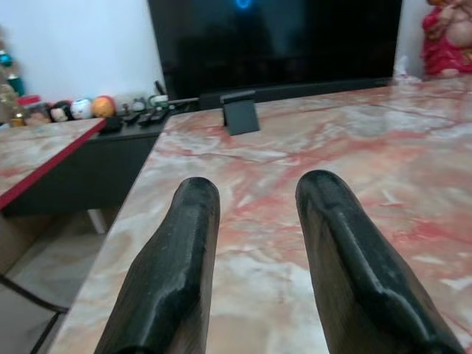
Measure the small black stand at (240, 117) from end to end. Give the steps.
Physical size: about 8.0 cm
Opposite edges: (237, 93), (243, 132)
Size in the image = sqrt((243 - 237)^2 + (132 - 93)^2) = 39 px
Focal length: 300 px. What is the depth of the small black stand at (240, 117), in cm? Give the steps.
Distance from the camera = focal length * physical size / size in the image = 300 * 8.0 / 39 = 61.5 cm
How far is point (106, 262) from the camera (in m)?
0.31
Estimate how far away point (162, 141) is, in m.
0.64
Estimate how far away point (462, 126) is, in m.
0.51
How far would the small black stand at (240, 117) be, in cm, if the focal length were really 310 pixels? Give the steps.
Distance from the camera = focal length * physical size / size in the image = 310 * 8.0 / 39 = 63.6 cm
